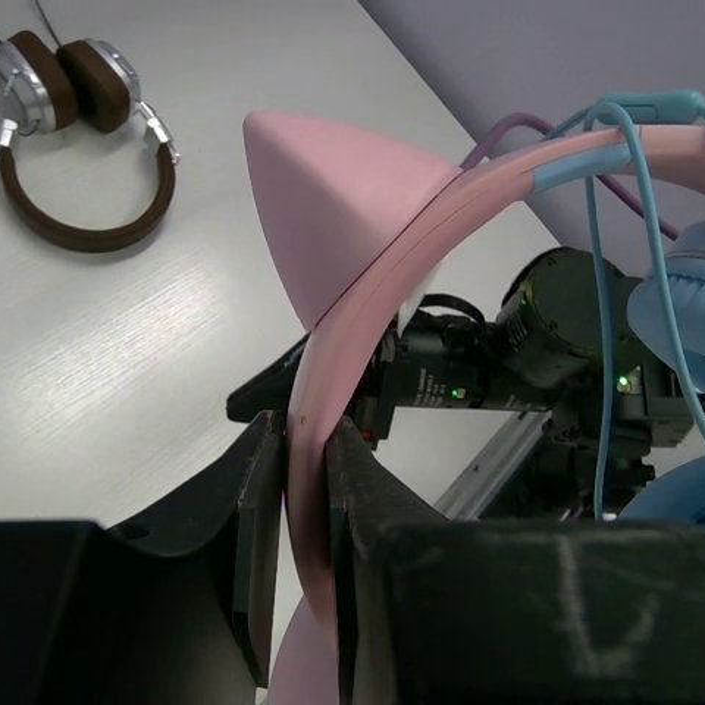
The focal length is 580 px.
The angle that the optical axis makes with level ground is 58 degrees.
